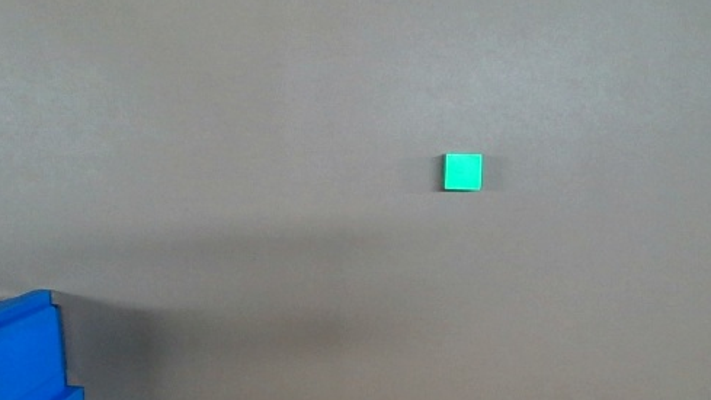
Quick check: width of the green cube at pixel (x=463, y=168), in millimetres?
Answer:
36 mm
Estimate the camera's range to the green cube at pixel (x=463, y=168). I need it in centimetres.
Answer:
55.7 cm
